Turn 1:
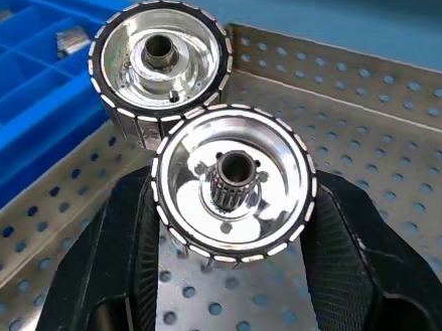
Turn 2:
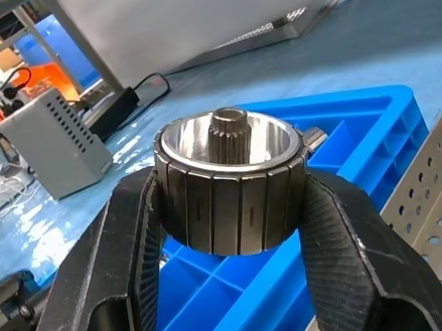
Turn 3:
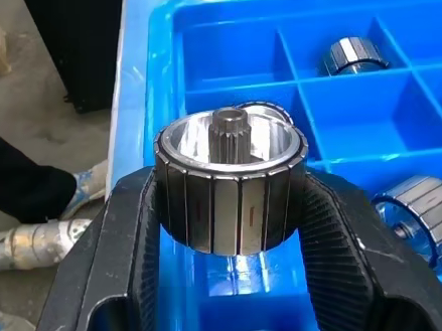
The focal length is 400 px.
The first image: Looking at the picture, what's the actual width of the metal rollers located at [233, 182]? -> 0.034 m.
